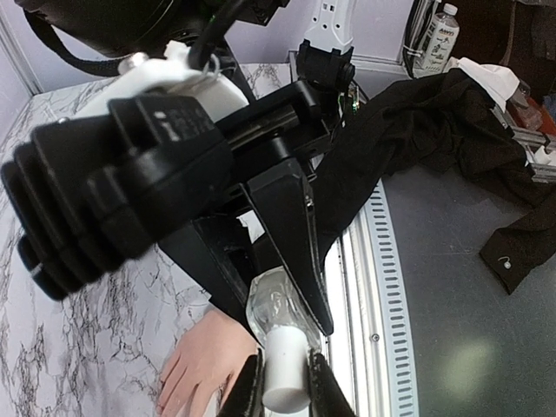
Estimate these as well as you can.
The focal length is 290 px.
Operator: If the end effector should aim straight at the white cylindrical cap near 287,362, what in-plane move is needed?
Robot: right: 0.000 m; up: 0.008 m
